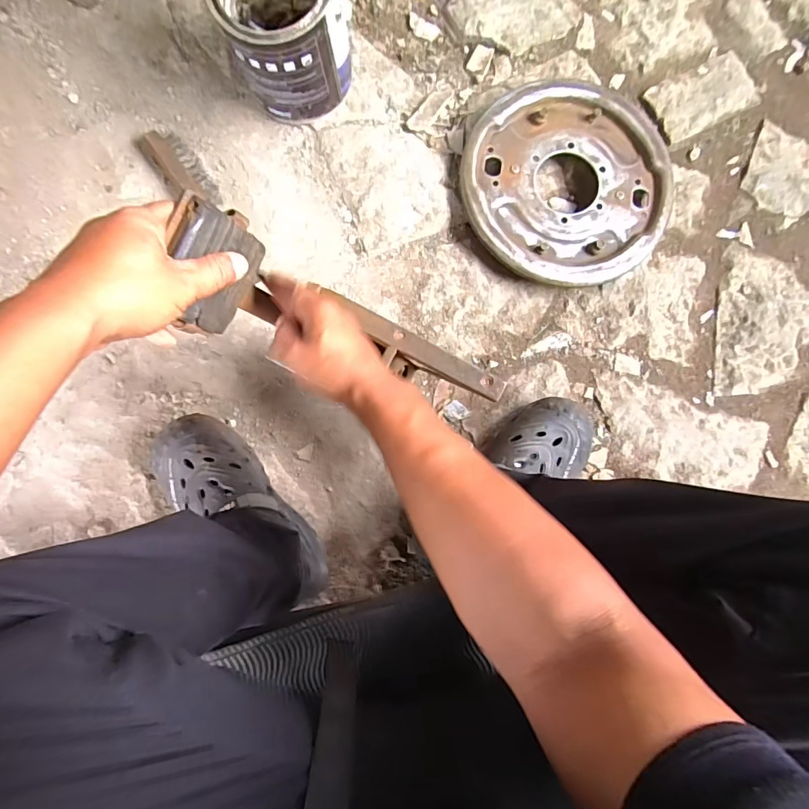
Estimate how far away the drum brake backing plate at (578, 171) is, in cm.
67.2
